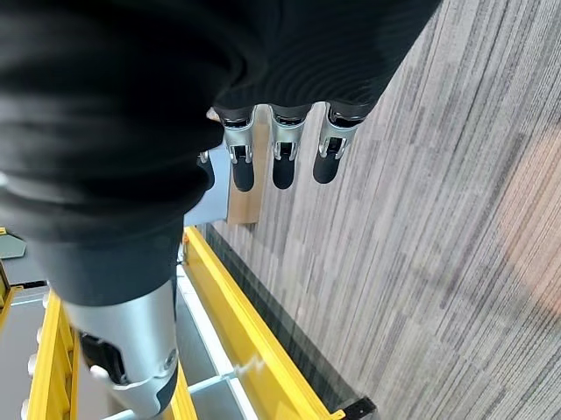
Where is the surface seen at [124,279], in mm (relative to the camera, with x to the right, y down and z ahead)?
(-31, 12, 61)

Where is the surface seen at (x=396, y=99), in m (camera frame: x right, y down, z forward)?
(0.251, -0.241, 0.538)

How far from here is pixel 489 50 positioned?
0.41m

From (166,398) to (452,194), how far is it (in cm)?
55.2

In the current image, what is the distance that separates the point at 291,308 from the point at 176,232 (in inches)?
37.37

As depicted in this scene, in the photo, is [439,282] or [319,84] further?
[439,282]

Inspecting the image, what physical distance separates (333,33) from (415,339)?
67.7 cm

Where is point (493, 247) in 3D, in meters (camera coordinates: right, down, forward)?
(0.372, 0.039, 0.456)

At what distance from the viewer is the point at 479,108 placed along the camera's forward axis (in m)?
0.44

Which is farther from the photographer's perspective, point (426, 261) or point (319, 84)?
point (426, 261)

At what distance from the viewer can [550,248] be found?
398 millimetres

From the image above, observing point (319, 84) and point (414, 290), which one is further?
point (414, 290)

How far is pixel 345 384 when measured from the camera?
2.612 ft

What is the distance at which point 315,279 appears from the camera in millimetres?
834

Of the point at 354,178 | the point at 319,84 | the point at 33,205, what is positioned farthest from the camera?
the point at 354,178

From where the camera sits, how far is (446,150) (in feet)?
1.60

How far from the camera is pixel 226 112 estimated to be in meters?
0.13

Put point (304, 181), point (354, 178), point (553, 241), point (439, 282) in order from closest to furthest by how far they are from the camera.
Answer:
1. point (553, 241)
2. point (439, 282)
3. point (354, 178)
4. point (304, 181)

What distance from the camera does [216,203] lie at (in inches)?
37.42

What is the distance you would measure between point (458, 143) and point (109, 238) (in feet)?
1.85

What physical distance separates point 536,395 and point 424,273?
0.24 metres

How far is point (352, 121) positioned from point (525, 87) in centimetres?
44.1

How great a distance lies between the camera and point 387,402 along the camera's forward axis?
0.68 meters
